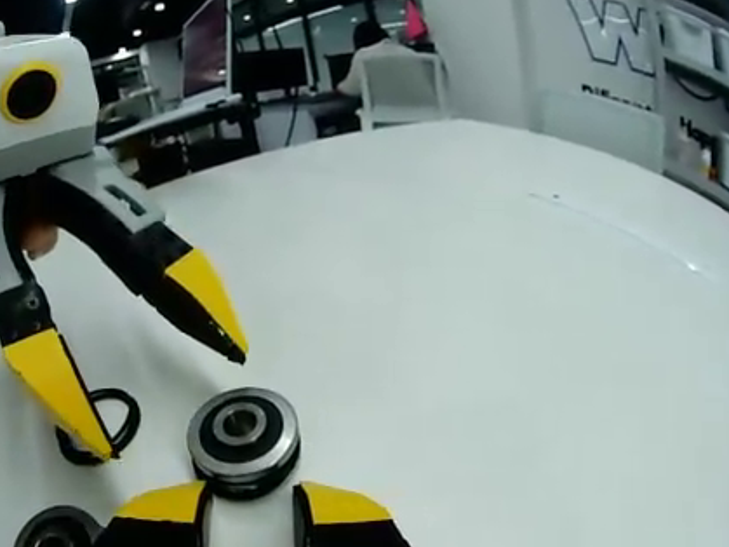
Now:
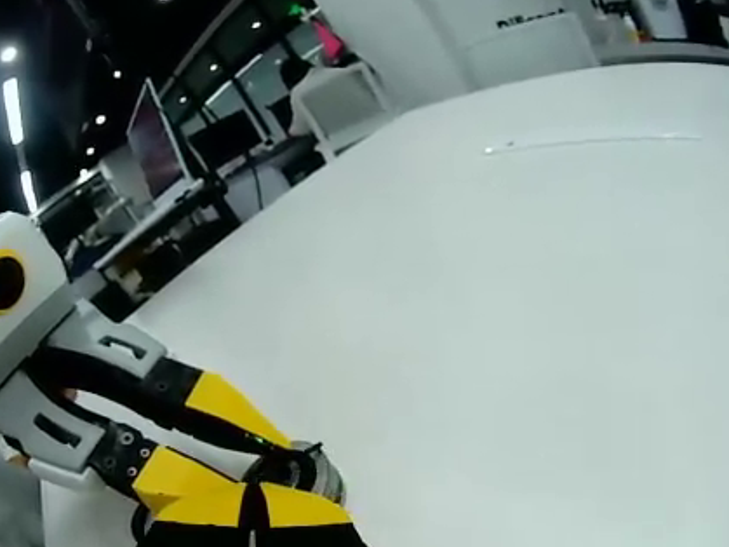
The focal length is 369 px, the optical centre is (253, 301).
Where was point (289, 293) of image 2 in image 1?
[292, 237]
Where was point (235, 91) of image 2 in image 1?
[301, 29]
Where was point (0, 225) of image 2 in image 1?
moved
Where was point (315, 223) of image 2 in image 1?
[339, 181]
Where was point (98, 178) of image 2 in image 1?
[134, 60]
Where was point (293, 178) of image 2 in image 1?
[323, 130]
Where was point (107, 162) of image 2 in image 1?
[148, 49]
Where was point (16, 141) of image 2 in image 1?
[69, 0]
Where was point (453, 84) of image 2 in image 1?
[516, 116]
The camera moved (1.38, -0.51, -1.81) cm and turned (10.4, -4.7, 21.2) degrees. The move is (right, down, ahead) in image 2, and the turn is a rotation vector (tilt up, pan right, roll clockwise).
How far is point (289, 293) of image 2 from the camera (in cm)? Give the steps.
Match in image 1: (292, 237)
Lens distortion: small
With the camera's turn undone = (292, 237) rotated by (-10.4, 4.7, -21.2) degrees = (308, 288)
Shift in x = 308 - 289 = 19 px
Pixels from centre = 308 - 253 = 55 px
Depth = (focal length * move right - pixels from centre * move ahead) / shift = (369 * 1.38 - 55 * (-1.81)) / 19 = (509.22 - (-99.55)) / 19 = 608.77 / 19 = 32.0 cm
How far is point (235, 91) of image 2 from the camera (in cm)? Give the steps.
Match in image 1: (301, 29)
Lens distortion: too large to triangulate
Depth by eye ≈ 355.8 cm
